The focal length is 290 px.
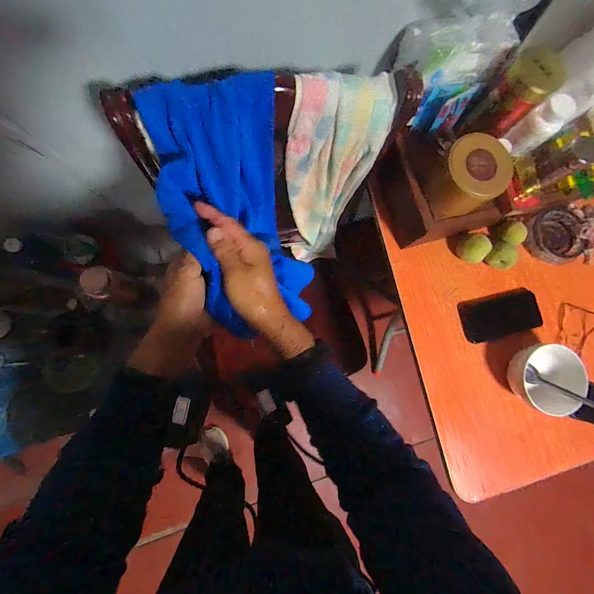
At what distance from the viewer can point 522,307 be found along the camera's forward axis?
575 millimetres

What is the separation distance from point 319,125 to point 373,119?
74 mm

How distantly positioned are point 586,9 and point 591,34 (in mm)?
48

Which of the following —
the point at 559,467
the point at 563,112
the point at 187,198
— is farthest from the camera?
the point at 559,467

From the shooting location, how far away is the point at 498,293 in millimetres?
583

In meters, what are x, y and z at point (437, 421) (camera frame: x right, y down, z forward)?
(0.267, 0.236, 0.550)

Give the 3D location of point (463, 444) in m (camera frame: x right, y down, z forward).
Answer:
(0.317, 0.280, 0.551)

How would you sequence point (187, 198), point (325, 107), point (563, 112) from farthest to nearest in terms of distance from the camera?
1. point (563, 112)
2. point (325, 107)
3. point (187, 198)

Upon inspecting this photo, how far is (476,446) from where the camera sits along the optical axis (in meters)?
0.549

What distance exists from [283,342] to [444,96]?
1.479 feet

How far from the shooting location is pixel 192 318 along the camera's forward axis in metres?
0.315

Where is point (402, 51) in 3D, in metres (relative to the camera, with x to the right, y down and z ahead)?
(0.158, -0.368, 0.435)

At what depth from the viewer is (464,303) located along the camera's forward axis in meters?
0.576

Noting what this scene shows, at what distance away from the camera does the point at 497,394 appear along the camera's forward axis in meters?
0.564

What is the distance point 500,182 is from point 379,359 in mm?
858

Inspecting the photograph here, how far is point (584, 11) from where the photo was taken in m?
0.428

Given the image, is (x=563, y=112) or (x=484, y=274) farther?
(x=484, y=274)

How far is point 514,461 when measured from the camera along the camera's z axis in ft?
1.811

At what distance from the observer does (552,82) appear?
391mm

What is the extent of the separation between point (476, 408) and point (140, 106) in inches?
28.02

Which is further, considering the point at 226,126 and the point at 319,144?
the point at 319,144

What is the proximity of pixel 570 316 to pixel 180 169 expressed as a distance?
757 mm
